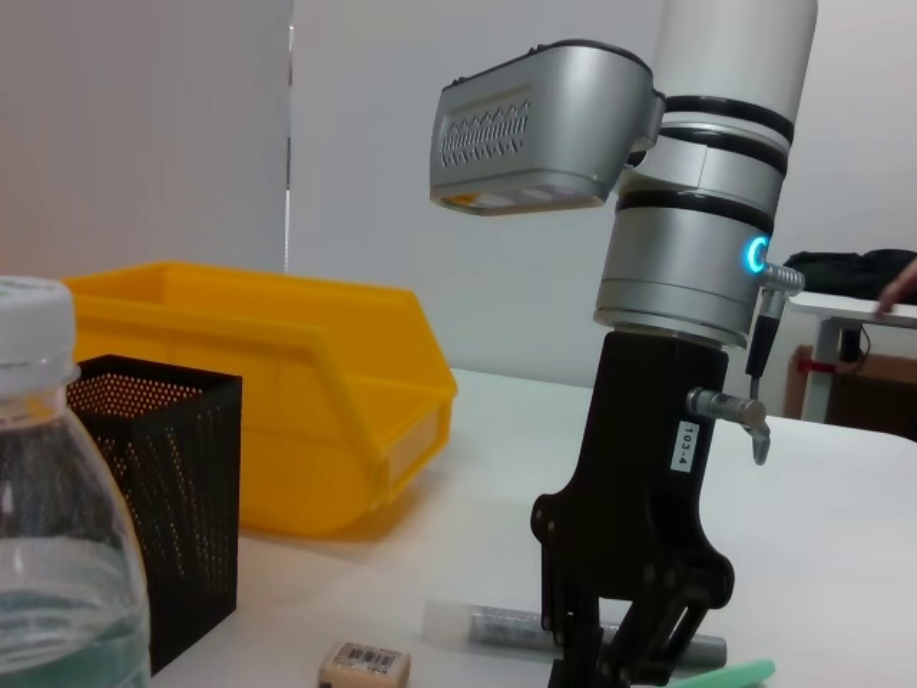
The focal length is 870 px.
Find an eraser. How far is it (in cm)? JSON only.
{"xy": [351, 665], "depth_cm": 33.5}
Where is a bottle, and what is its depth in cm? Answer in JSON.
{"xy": [75, 609], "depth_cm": 17.9}
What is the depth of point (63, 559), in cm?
17.8
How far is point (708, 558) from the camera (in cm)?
28.6
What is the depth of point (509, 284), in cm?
83.0
